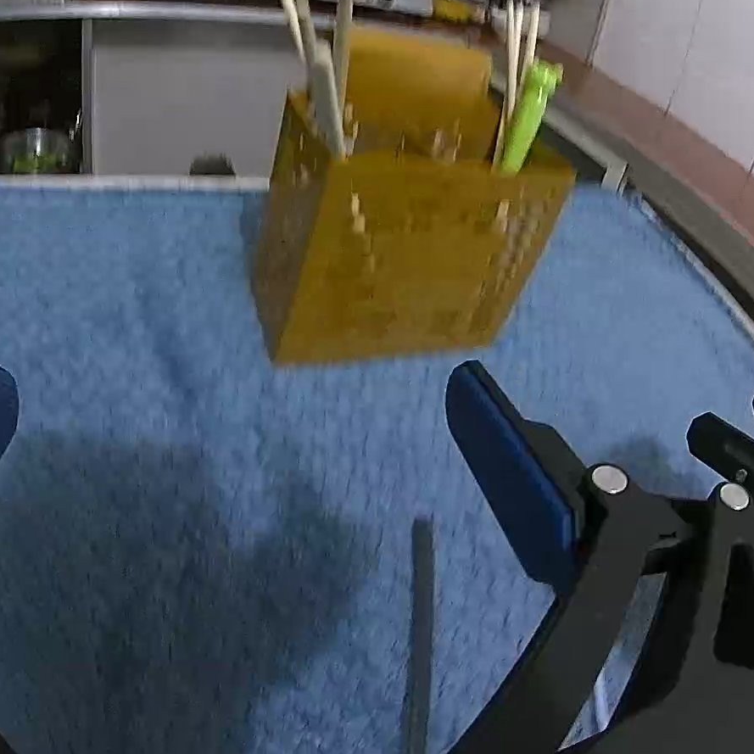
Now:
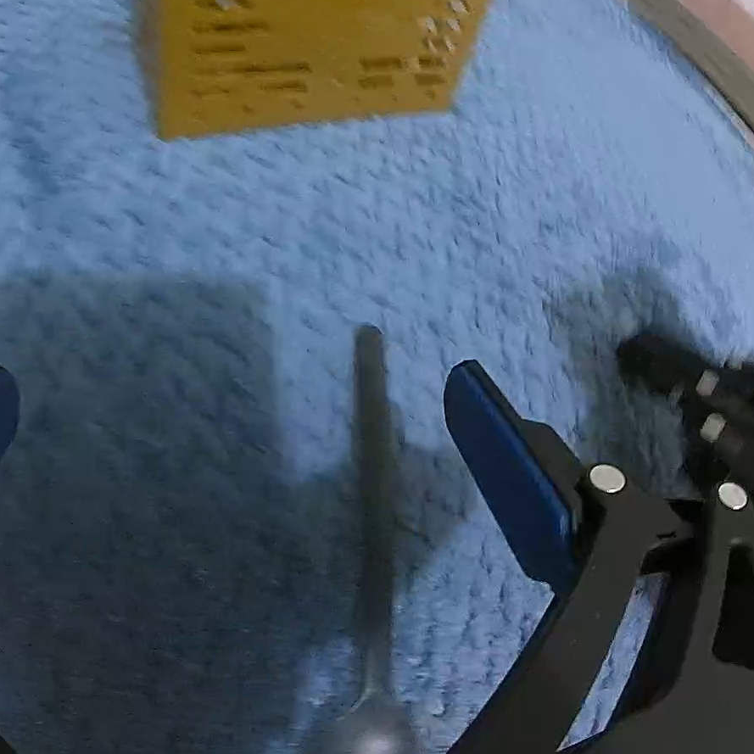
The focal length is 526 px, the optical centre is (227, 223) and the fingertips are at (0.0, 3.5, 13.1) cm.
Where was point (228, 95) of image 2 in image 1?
[331, 338]
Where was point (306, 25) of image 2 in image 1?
[397, 291]
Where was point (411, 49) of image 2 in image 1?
[471, 305]
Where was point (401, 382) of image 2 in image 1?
[443, 558]
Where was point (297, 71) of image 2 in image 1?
[385, 323]
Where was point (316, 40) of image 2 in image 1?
[402, 301]
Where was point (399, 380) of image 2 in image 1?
[442, 556]
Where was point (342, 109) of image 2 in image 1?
[411, 348]
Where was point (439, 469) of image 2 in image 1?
[465, 616]
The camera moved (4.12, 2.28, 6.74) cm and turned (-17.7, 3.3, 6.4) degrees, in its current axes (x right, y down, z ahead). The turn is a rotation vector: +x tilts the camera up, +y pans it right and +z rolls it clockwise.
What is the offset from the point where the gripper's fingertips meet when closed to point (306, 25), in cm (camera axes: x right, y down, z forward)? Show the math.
Match in image 1: (397, 291)
Lens distortion: too large to triangulate
Depth ~ 19.3 cm
Right of the camera ~ 3.1 cm
Down from the camera ~ -7.7 cm
From the fingertips = (right, down, depth) - fingertips = (3.1, -7.7, 19.3) - (0.0, 3.5, 13.1) = (3.1, -11.2, 6.2) cm
Between the fingers? no
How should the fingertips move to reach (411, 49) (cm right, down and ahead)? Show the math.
Match in image 1: (471, 305)
Lens distortion: too large to triangulate
Depth ~ 21.6 cm
Right of the camera ~ 8.2 cm
Down from the camera ~ -7.8 cm
From the fingertips = (right, down, depth) - fingertips = (8.2, -7.8, 21.6) - (0.0, 3.5, 13.1) = (8.2, -11.3, 8.5) cm
Between the fingers? no
